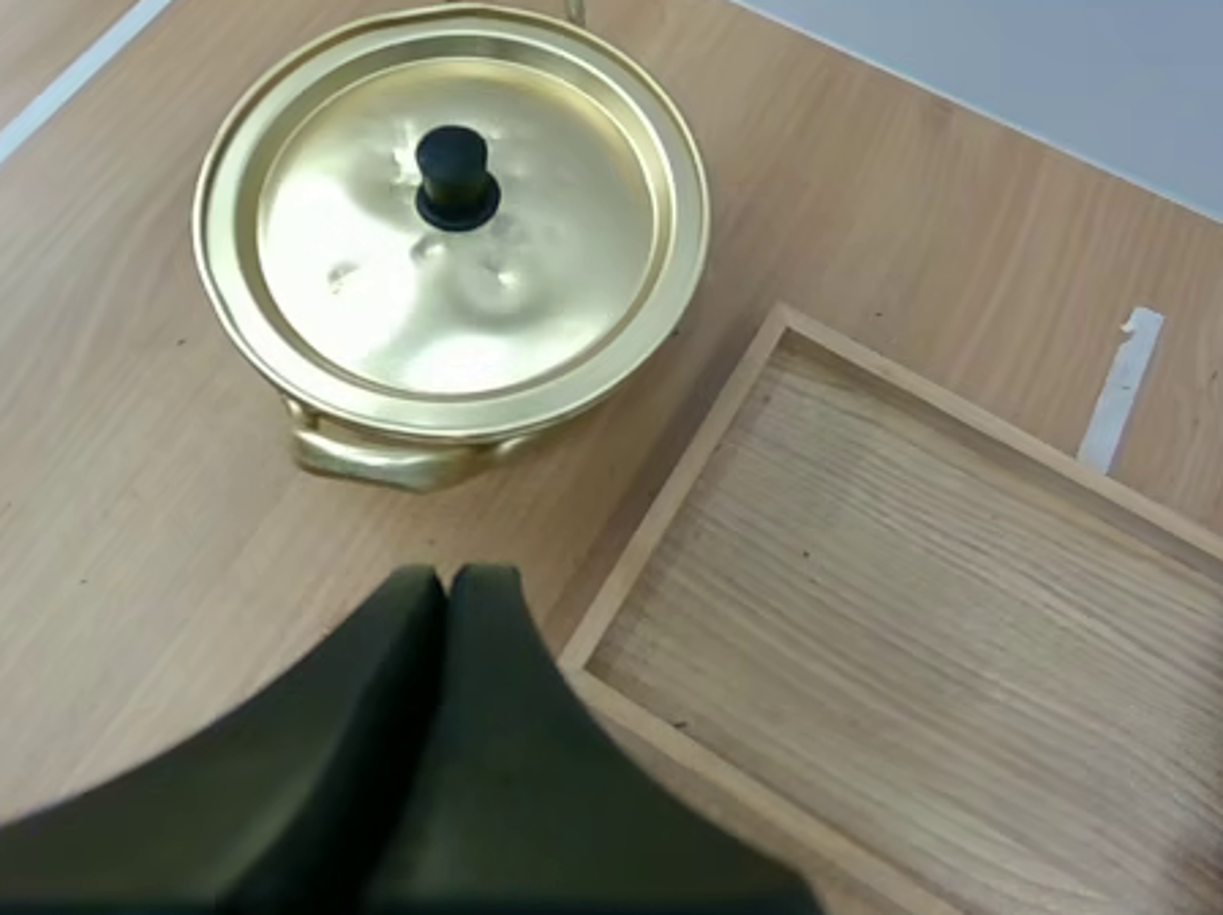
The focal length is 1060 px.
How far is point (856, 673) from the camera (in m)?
0.347
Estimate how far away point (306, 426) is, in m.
0.323
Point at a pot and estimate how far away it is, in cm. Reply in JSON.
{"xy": [450, 205], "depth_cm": 33.8}
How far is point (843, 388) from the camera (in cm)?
39.4
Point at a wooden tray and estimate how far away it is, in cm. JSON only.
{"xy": [935, 660], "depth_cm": 34.9}
